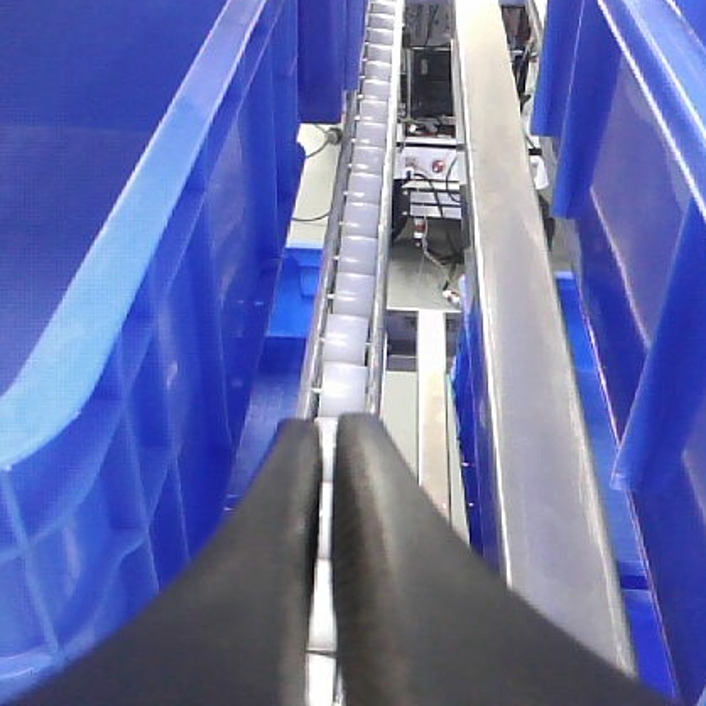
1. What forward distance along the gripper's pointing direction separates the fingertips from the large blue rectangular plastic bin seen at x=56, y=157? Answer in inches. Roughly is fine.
16 in
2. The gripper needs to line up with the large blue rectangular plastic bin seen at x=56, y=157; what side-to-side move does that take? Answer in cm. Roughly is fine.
17 cm left
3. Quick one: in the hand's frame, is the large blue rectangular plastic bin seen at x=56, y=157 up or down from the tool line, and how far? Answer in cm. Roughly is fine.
6 cm down
